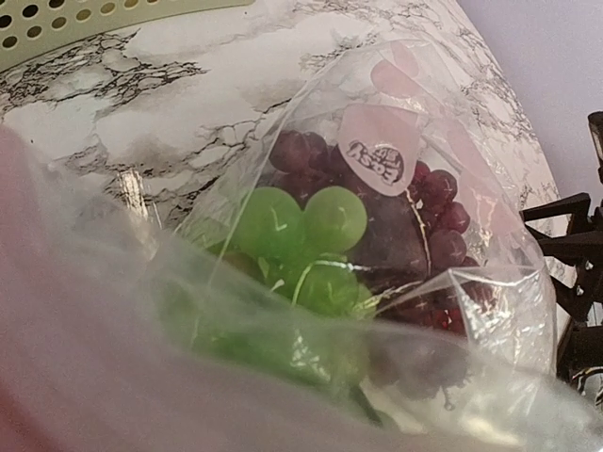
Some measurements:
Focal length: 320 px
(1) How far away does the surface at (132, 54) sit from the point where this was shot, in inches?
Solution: 6.0 in
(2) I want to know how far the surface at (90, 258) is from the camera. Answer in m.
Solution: 0.117 m
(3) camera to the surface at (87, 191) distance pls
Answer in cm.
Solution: 12.8 cm
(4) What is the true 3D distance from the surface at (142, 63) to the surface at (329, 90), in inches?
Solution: 5.0 in
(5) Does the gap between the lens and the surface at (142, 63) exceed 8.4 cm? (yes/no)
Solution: Yes
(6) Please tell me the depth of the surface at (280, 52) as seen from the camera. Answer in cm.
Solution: 20.6 cm
